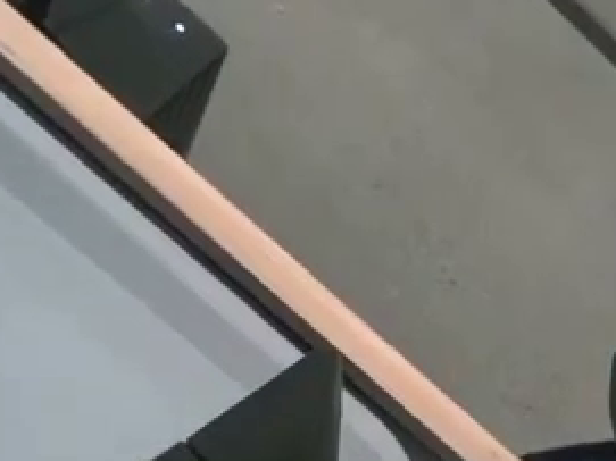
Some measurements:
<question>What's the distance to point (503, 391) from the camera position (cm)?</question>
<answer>127.2cm</answer>
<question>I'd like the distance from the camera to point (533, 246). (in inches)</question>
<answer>55.2in</answer>
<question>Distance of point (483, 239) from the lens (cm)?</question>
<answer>137.3cm</answer>
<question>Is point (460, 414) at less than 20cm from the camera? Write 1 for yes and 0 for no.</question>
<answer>0</answer>
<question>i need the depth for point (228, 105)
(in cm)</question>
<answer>131.4cm</answer>
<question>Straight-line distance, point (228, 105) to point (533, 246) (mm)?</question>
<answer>631mm</answer>
